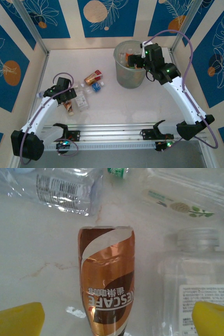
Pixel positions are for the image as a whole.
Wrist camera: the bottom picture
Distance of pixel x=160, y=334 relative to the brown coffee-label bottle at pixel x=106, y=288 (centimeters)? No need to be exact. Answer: 10 cm.
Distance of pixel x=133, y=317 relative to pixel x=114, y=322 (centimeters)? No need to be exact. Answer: 5 cm.
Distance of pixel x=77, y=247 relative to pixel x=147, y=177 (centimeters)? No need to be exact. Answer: 11 cm.
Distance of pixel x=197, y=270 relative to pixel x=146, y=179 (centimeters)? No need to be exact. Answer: 10 cm.
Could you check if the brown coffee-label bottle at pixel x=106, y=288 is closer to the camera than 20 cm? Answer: Yes.
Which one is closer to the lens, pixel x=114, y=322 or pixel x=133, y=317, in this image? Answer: Pixel x=114, y=322.
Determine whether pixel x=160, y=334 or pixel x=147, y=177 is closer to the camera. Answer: Pixel x=147, y=177.
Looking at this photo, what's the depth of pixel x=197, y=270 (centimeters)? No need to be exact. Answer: 15 cm.
